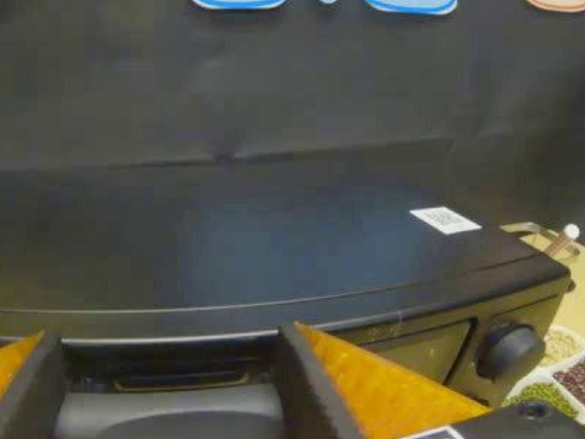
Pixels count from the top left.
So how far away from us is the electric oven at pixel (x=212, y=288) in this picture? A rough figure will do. ~19 centimetres
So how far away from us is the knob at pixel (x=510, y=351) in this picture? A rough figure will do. ~21 centimetres
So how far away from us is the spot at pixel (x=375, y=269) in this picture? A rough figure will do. ~21 centimetres
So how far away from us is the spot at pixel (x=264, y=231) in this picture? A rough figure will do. ~25 centimetres
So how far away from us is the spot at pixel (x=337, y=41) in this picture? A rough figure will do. ~48 centimetres
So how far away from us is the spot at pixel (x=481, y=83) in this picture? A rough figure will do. ~56 centimetres
